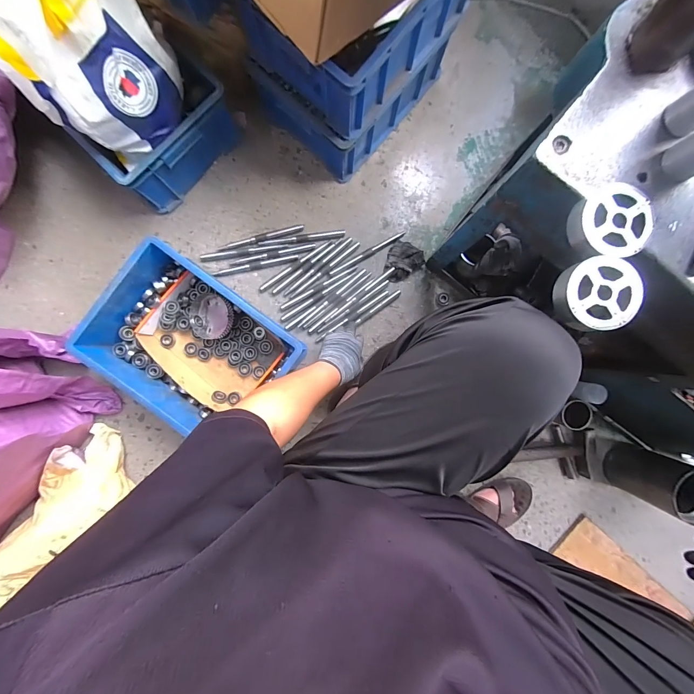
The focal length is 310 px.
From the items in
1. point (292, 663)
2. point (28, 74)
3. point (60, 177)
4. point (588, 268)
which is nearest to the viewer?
point (292, 663)

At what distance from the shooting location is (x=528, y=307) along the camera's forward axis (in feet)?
1.065

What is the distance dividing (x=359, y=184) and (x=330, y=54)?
0.310 metres

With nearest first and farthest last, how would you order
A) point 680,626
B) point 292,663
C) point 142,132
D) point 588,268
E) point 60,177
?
point 292,663, point 588,268, point 680,626, point 142,132, point 60,177

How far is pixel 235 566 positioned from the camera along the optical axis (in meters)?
0.163

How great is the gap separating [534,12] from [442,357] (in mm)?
1082

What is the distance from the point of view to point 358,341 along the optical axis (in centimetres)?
71.0

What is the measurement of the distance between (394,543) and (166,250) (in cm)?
68.6

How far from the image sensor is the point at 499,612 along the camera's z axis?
0.765 ft

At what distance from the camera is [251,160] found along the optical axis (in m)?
0.788

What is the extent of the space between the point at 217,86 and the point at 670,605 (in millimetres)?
1626

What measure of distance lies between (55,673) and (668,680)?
0.577 m

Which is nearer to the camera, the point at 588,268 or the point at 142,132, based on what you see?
the point at 588,268

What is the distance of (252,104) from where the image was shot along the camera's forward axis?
0.769 meters

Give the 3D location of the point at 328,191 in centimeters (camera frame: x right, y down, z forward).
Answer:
(-4.6, -39.4, 78.8)

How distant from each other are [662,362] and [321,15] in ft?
2.405

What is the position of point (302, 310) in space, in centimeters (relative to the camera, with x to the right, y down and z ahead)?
(-11.1, -9.1, 77.8)

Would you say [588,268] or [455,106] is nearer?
[588,268]

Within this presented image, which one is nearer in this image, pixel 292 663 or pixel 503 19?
pixel 292 663

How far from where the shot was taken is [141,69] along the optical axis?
548mm

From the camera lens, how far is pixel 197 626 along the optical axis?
0.137m

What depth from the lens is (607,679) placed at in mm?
354

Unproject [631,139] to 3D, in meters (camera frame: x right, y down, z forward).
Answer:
(0.327, -0.237, 0.353)
